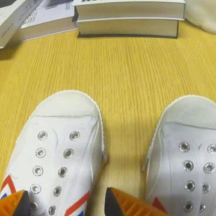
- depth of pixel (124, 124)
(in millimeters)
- 213 millimeters
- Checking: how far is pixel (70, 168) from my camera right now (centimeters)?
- 14.4 centimeters
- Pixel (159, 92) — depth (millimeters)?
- 231 millimeters
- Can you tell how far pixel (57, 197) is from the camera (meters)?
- 0.130 meters
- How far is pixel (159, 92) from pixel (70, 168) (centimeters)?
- 14.6 centimeters
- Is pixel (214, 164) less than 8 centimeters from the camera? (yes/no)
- no
